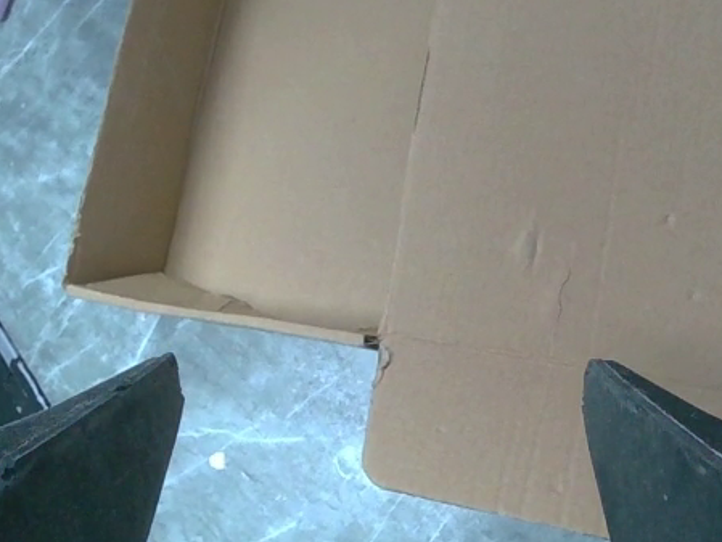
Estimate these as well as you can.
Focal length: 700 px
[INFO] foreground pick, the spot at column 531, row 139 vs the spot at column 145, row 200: the spot at column 531, row 139
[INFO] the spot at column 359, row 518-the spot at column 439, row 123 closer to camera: the spot at column 439, row 123
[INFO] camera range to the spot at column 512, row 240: 249 mm
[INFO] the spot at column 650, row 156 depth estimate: 238 mm
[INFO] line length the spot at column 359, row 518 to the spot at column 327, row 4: 270 mm
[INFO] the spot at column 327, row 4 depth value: 388 mm
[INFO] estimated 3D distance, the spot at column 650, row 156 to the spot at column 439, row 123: 79 mm
